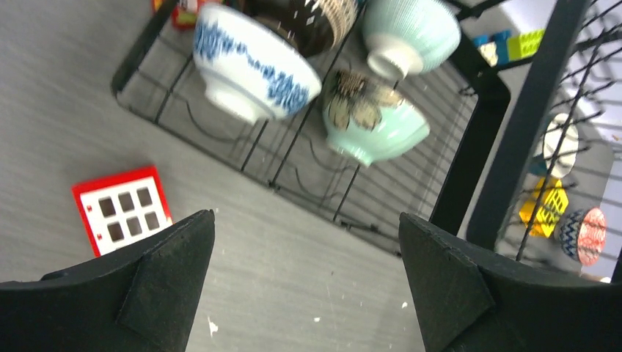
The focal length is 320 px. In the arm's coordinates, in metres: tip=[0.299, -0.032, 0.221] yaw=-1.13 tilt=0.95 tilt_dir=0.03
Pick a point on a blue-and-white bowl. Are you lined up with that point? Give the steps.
Blue-and-white bowl: at (262, 80)
Spot straight below the gripper: (211, 190)
Offset right in the image: about 0.012 m
Offset up in the image: about 0.087 m
Image right, in the arm's axes = (cos(yaw), sin(yaw)) = (cos(-1.13), sin(-1.13)) = (0.427, -0.904)
Image up, in the arm's axes = (-sin(yaw), cos(yaw)) = (0.904, 0.427)
Move = offset right * image right + offset up * image up = 0.012 * (0.427, -0.904) + 0.087 * (0.904, 0.427) = (0.084, 0.026) m
New position = tip + move = (0.299, -0.032) + (0.084, 0.026) = (0.383, -0.006) m
Length of the move = sqrt(0.084^2 + 0.026^2) = 0.088 m
Lined up (within 0.02 m)? 0.088 >= 0.02, so no
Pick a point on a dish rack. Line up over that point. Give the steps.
Dish rack: at (422, 183)
Spot straight below the gripper: (211, 190)
Offset right in the image: about 0.300 m
Offset up in the image: about 0.002 m
Image right, in the arm's axes = (cos(yaw), sin(yaw)) = (cos(-1.13), sin(-1.13)) = (0.427, -0.904)
Image up, in the arm's axes = (-sin(yaw), cos(yaw)) = (0.904, 0.427)
Move = offset right * image right + offset up * image up = 0.300 * (0.427, -0.904) + 0.002 * (0.904, 0.427) = (0.130, -0.270) m
New position = tip + move = (0.299, -0.032) + (0.130, -0.270) = (0.429, -0.302) m
Length of the move = sqrt(0.130^2 + (-0.270)^2) = 0.300 m
Already lined up (within 0.02 m)? 0.300 >= 0.02, so no
